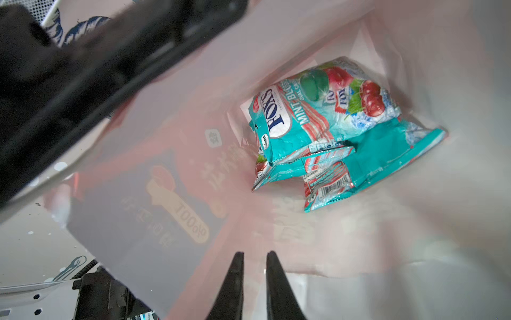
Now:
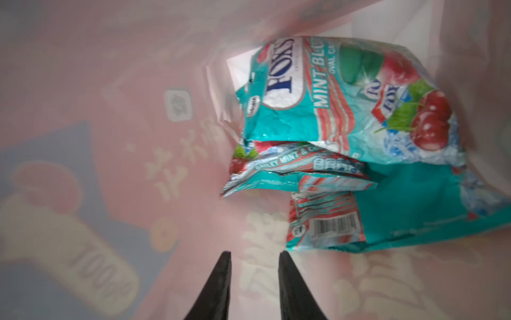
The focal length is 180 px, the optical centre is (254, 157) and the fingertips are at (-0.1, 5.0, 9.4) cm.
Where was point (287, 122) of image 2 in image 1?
[289, 141]
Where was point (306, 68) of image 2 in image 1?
[286, 105]
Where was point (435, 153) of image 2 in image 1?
[382, 115]
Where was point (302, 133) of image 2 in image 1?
[300, 143]
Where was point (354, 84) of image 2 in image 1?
[318, 99]
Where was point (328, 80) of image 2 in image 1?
[302, 105]
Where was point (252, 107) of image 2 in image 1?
[265, 142]
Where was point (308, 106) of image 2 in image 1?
[297, 126]
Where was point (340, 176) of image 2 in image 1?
[329, 150]
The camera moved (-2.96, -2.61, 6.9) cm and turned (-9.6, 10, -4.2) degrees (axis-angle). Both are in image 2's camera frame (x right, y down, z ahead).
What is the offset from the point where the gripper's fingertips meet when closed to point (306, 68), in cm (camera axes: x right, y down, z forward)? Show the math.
Same point in image 1: (286, 105)
Lens distortion: small
Without the rotation = (286, 105) rotated by (9.6, -10, 4.2) degrees = (260, 73)
Shift in x = 260 - 306 = -46 px
Pixels from centre = 260 - 254 = 6 px
Depth = (focal length · move right - pixels from centre · move ahead) / shift = (180 · (-2.96) - 6 · 6.9) / (-46) = (-532.8 - 41.4) / (-46) = -574.2 / (-46) = 12.5 cm
Right of the camera ≈ 3.6 cm
Down from the camera ≈ -5.8 cm
Offset = (right, down, depth) - fingertips = (3.6, -5.8, 12.5) - (-0.1, 5.0, 9.4) = (3.7, -10.8, 3.1) cm
Between the fingers? no
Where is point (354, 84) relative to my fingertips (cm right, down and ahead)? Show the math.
Same point in image 1: (318, 99)
Lens distortion: small
Without the rotation = (318, 99) rotated by (9.6, -10, 4.2) degrees = (293, 71)
Shift in x = 293 - 354 = -61 px
Pixels from centre = 293 - 254 = 39 px
Depth = (focal length · move right - pixels from centre · move ahead) / shift = (180 · (-2.96) - 39 · 6.9) / (-61) = (-532.8 - 269.1) / (-61) = -801.9 / (-61) = 13.1 cm
Right of the camera ≈ 7.3 cm
Down from the camera ≈ -4.9 cm
Offset = (right, down, depth) - fingertips = (7.3, -4.9, 13.1) - (-0.1, 5.0, 9.4) = (7.4, -9.9, 3.7) cm
Between the fingers? no
